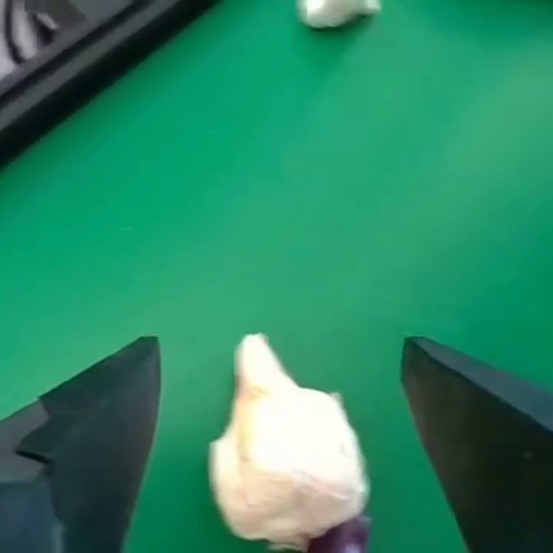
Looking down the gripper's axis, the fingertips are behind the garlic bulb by 8 mm.
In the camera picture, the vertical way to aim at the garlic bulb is down.
